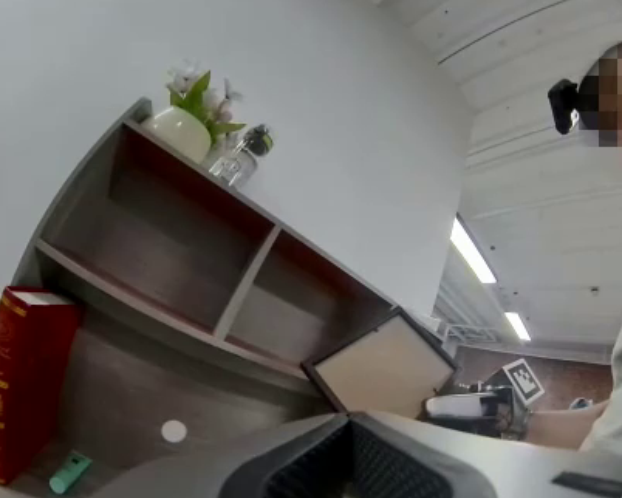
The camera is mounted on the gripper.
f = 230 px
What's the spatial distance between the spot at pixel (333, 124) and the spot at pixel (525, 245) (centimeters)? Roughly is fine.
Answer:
256 centimeters.
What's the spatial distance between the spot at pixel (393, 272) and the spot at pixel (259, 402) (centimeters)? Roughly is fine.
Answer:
53 centimeters.
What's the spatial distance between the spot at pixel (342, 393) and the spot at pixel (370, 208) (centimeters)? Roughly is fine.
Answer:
56 centimeters.
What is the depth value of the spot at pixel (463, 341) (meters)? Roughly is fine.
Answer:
4.35 meters.
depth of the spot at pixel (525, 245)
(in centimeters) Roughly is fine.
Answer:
195 centimeters.
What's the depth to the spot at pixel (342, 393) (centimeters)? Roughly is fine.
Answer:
24 centimeters.
